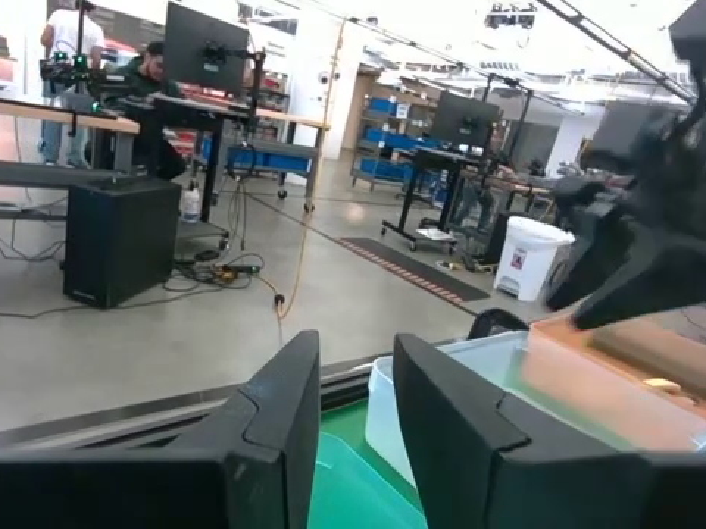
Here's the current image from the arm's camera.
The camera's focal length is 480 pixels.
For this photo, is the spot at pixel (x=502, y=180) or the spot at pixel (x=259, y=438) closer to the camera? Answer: the spot at pixel (x=259, y=438)
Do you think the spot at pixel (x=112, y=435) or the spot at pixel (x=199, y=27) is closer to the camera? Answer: the spot at pixel (x=112, y=435)
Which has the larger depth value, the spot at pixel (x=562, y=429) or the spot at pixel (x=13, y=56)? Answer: the spot at pixel (x=13, y=56)
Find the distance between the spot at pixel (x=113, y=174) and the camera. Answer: ~2.32 meters
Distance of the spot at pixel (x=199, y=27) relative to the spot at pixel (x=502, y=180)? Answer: ~3.35 meters
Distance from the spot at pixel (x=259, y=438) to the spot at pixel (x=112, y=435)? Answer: ~0.31 meters
